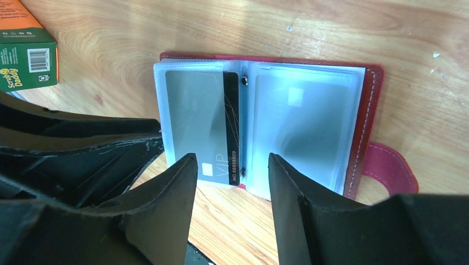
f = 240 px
Input: What's the remaining forward stroke to the grey credit card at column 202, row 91?
Output: 1.6 in
Input: aligned with the grey credit card within 2 in? Return a boolean.
Output: true
Input: Would the gripper have to move left or right to meet the small green box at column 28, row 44?
Output: left
